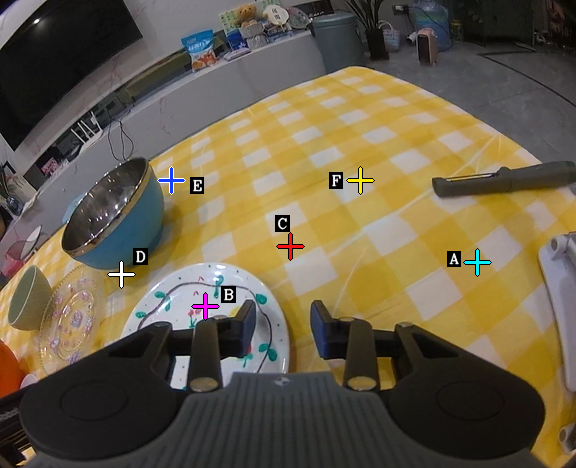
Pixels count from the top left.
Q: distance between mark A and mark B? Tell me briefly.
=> Just about 195 millimeters.
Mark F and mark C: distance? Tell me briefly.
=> ~86 millimeters
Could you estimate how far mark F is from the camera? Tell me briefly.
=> Roughly 226 millimeters.
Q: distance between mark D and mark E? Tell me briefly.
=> 143 millimeters
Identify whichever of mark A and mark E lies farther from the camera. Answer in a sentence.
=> That would be mark E.
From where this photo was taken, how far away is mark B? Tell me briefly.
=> Depth: 190 millimeters.
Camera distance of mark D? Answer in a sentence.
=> Its depth is about 252 millimeters.
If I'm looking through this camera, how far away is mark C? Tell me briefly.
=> About 206 millimeters from the camera.
